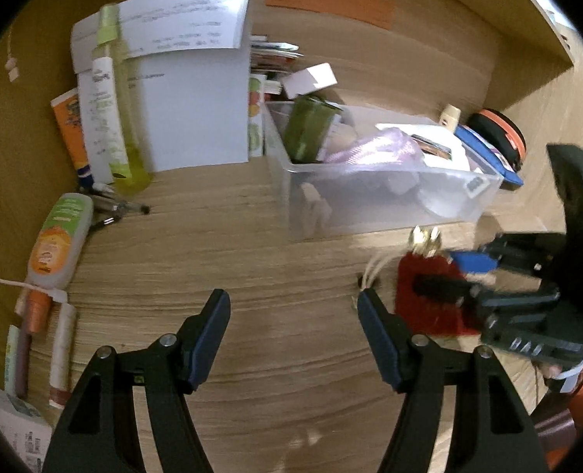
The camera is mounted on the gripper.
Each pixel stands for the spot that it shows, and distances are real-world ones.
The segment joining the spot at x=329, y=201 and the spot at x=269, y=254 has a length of 62 millimetres.
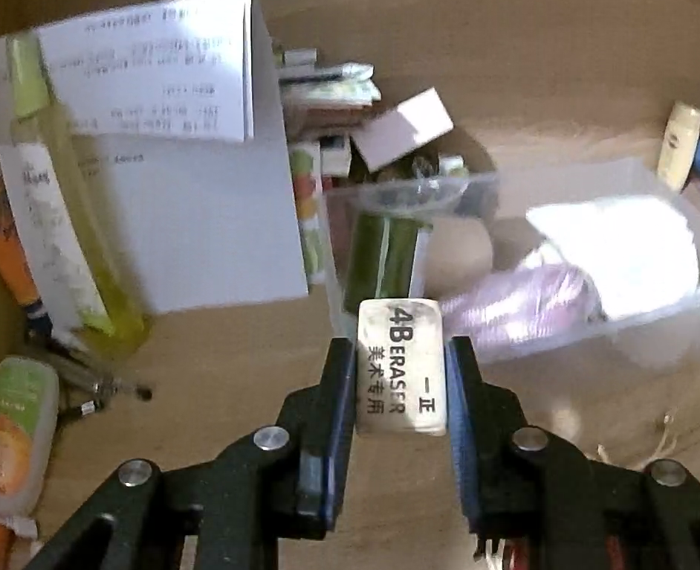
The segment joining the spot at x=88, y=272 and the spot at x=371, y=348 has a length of 214 millimetres.
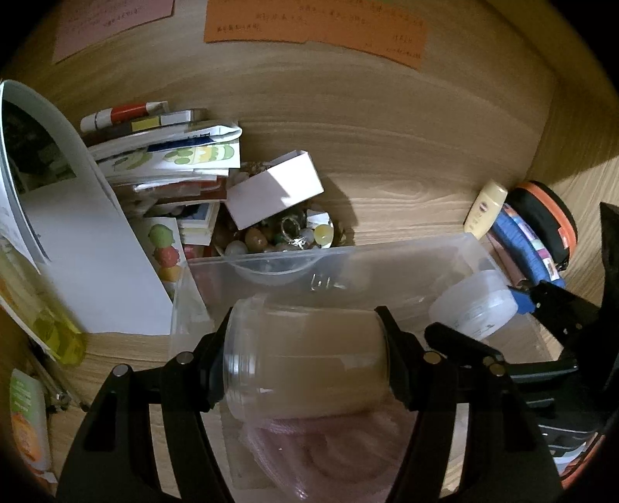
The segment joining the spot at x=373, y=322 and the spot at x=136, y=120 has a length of 208 millimetres.
